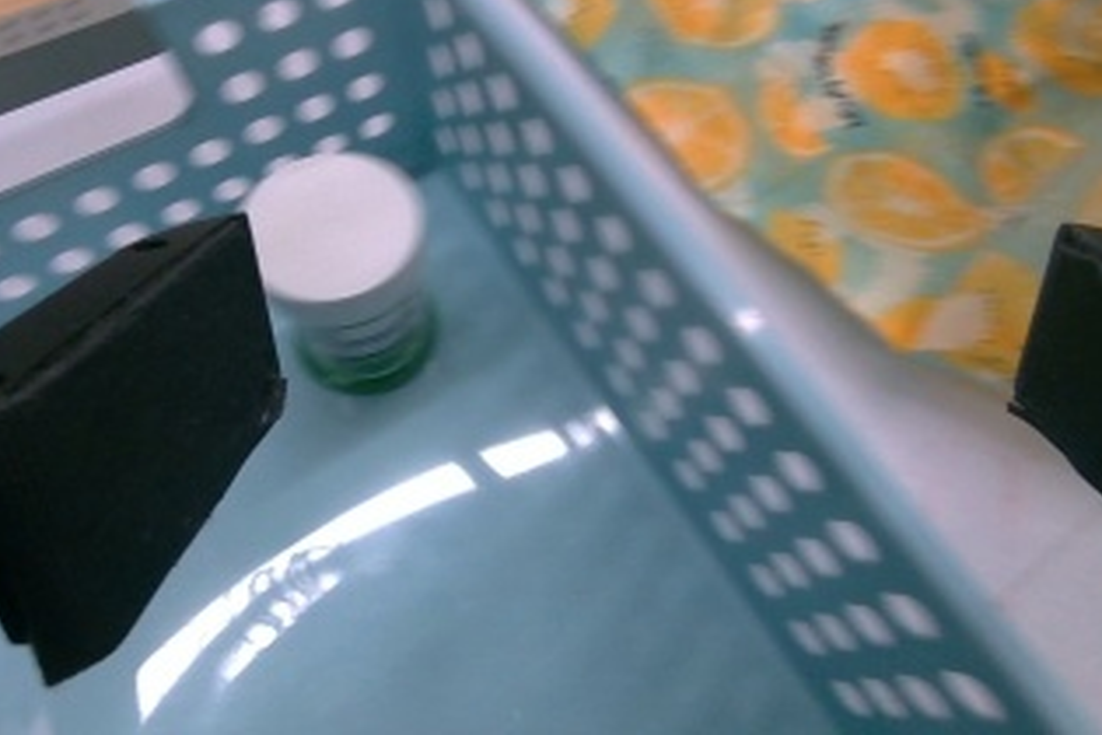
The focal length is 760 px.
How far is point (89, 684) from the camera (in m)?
0.173
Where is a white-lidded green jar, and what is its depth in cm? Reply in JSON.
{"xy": [344, 267], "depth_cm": 16.5}
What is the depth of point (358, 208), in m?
0.172
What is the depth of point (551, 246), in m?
0.192
